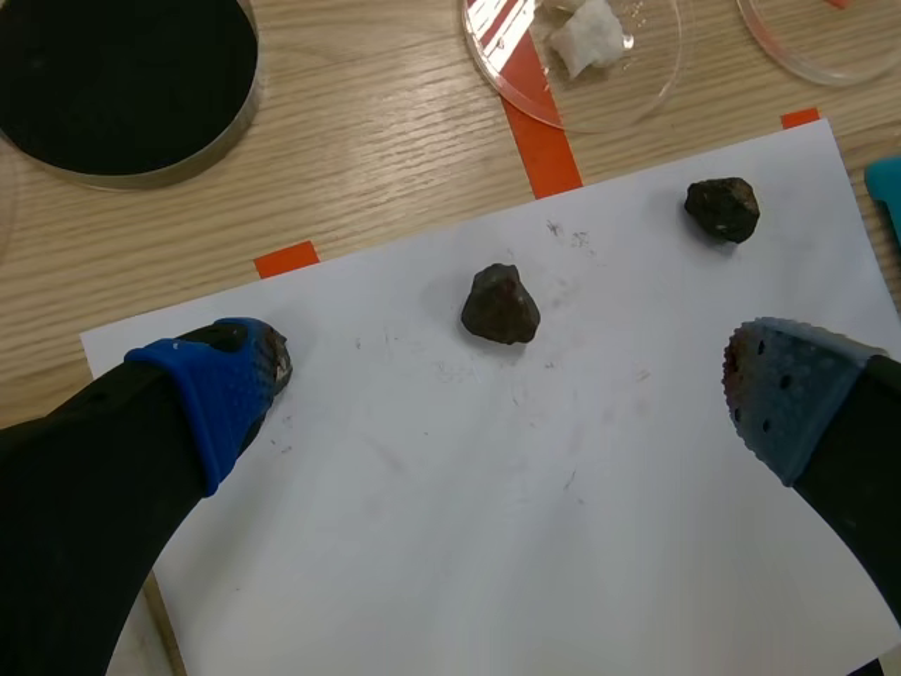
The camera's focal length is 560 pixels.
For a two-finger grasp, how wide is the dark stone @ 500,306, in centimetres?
2.5 centimetres.
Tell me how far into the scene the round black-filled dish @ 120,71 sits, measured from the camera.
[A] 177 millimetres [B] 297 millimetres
[A] 177 millimetres
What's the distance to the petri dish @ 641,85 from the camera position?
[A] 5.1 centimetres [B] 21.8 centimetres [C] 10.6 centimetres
[B] 21.8 centimetres
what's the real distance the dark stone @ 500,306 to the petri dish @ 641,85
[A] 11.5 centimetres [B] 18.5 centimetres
[A] 11.5 centimetres
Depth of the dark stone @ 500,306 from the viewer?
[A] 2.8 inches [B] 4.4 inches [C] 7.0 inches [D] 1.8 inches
[C] 7.0 inches
